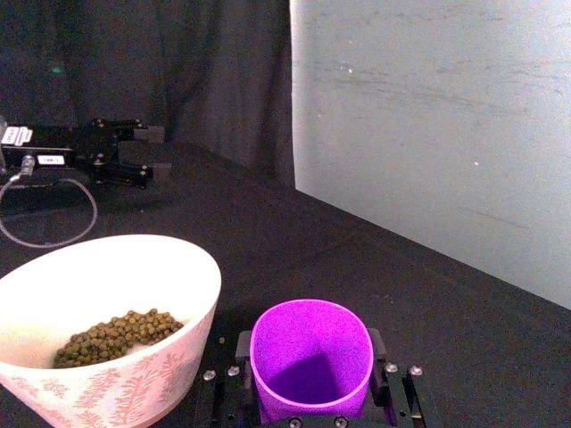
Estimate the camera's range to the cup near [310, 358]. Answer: Depth: 167 millimeters.
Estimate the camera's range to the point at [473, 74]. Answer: Depth: 601 millimeters.
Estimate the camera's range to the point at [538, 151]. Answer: Depth: 556 millimeters.
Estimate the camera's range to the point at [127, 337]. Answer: Depth: 248 millimeters.
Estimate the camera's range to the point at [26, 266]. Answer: Depth: 226 millimeters.
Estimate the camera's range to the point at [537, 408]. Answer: Depth: 235 millimeters.
